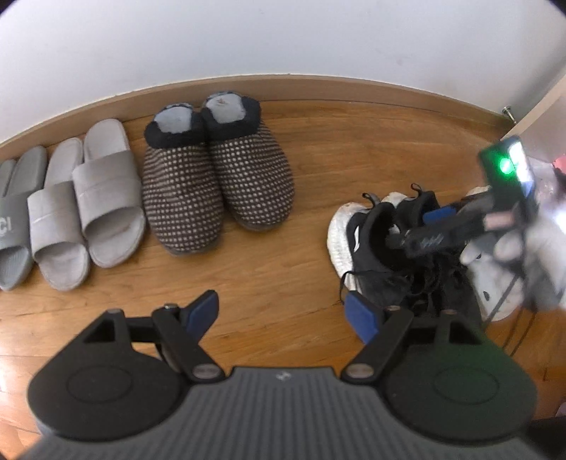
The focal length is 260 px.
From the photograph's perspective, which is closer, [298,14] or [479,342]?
[479,342]

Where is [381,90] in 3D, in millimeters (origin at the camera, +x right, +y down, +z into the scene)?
(209, -288, 462)

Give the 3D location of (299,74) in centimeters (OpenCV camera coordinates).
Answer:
(3.0, -27.5, 40.6)

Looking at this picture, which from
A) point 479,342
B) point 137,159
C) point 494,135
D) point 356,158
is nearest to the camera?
point 479,342

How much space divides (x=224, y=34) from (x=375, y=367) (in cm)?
42.8

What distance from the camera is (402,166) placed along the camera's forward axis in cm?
42.3

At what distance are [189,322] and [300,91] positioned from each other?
0.445m

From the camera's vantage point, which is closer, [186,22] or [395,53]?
[186,22]

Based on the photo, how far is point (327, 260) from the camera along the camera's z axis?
0.312 m

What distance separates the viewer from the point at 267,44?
339 millimetres

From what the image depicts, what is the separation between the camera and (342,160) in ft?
1.295

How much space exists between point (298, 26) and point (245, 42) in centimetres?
8.9

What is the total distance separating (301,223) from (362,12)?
367 millimetres

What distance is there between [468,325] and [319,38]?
1.461 ft

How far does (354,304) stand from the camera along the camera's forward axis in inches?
4.53

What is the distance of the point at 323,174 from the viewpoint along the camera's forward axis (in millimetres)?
375

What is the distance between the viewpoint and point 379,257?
26.0 centimetres

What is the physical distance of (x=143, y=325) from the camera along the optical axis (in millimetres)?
82

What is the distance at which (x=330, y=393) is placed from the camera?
5.0cm

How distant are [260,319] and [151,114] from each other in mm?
377

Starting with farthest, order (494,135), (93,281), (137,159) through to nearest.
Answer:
(494,135)
(137,159)
(93,281)

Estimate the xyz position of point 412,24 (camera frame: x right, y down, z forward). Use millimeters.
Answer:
(239, -372, 317)
